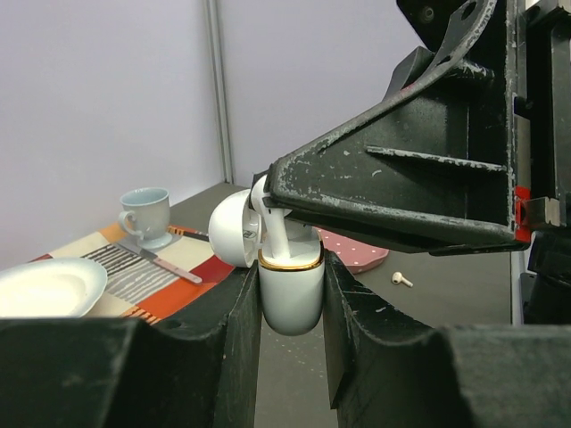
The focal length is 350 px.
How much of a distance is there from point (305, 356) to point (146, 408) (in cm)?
40.5

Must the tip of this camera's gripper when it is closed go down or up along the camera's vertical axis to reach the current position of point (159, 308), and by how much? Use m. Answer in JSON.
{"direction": "down", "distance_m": 0.114}

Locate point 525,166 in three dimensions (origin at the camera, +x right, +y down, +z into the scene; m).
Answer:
(0.085, -0.017, 0.124)

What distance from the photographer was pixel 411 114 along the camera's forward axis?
0.124m

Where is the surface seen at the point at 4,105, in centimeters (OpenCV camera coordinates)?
(-44.2, -16.9, 53.3)

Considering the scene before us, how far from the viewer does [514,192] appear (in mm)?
114

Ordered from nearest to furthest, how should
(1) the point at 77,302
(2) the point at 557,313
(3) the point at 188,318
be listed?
(3) the point at 188,318, (2) the point at 557,313, (1) the point at 77,302

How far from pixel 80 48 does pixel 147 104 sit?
166 millimetres

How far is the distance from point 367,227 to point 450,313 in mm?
412

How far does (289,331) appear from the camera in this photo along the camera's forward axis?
0.117 meters

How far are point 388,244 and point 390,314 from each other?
0.067 metres

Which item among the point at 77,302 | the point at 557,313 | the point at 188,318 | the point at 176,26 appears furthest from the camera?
the point at 176,26

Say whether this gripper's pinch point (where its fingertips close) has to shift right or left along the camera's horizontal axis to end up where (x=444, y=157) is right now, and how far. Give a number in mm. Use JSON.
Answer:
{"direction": "right", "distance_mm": 51}

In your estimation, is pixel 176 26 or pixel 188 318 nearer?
pixel 188 318

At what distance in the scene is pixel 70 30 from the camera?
595 mm

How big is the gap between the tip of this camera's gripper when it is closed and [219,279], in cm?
42.0

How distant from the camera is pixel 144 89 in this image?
2.438ft

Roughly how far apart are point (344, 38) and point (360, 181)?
28.17 inches

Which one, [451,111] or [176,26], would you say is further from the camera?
[176,26]

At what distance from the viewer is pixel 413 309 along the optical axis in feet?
1.586

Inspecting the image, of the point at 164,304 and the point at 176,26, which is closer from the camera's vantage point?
the point at 164,304

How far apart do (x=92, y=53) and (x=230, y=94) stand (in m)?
0.359

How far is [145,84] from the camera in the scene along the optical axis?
74.3cm

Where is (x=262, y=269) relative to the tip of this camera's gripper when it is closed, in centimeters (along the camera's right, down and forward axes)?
(-1.0, -0.1, -3.5)

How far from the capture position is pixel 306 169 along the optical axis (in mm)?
108

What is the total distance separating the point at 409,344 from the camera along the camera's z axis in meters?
0.041

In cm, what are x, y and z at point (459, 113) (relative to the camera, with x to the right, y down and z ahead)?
(6.4, -3.8, 13.1)
